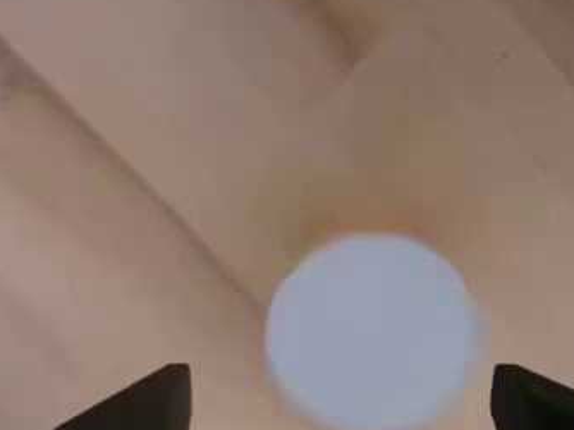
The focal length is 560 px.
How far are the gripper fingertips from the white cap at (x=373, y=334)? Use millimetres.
11 millimetres
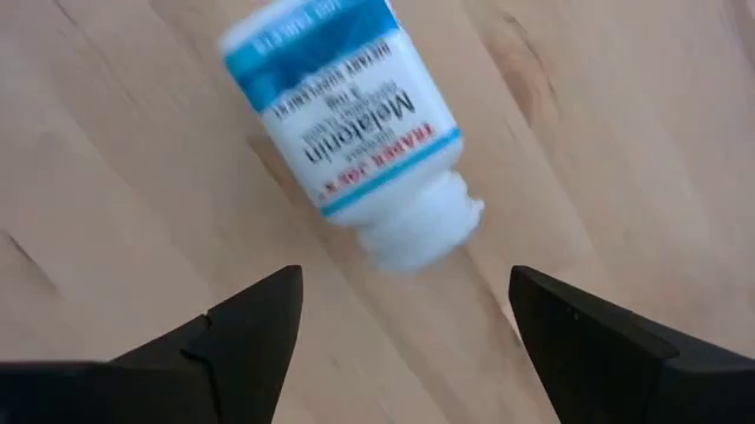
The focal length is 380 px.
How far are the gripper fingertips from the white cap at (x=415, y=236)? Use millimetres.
12 millimetres
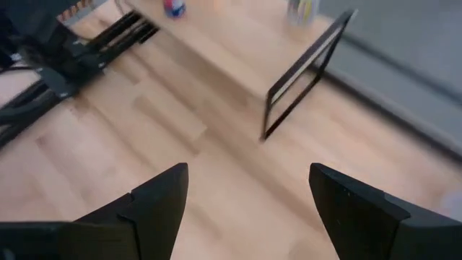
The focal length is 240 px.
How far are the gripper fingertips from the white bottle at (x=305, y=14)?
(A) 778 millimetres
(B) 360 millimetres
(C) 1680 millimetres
B
